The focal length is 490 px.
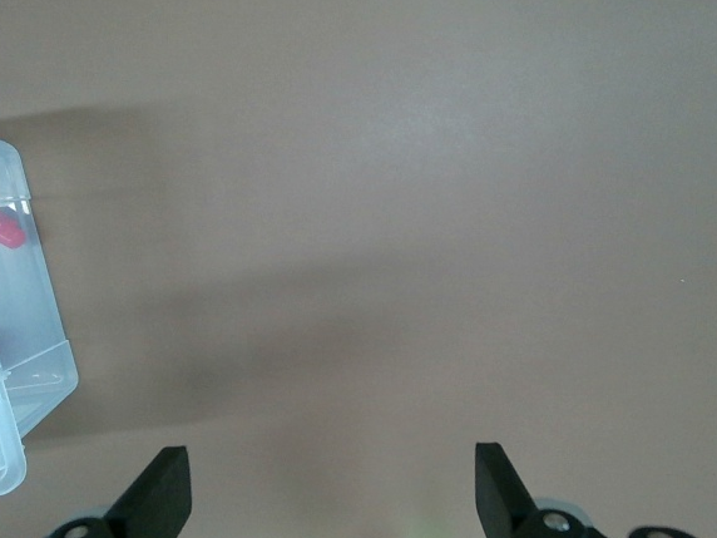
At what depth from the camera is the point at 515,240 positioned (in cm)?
60.6

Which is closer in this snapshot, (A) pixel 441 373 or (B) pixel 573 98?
(B) pixel 573 98

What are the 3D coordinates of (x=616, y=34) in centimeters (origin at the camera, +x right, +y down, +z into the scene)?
(30.0, -27.3, 56.0)

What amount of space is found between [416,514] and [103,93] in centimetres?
69.1

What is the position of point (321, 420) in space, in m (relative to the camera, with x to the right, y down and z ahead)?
(-0.050, 0.207, 0.658)

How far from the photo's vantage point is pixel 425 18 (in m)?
0.56

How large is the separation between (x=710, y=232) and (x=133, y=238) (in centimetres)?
72.8

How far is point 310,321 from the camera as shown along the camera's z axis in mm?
634

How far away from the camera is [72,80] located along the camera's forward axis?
1.939 ft

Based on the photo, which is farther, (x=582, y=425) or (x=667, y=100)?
(x=582, y=425)

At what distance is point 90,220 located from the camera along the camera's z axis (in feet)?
2.04

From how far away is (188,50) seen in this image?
1.905ft

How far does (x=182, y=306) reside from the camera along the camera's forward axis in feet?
2.09

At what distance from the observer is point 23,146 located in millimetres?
605

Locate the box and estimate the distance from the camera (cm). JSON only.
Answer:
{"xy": [0, 388], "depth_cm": 47.0}

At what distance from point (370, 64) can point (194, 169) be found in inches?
9.81

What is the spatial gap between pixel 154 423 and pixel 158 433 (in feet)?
0.05
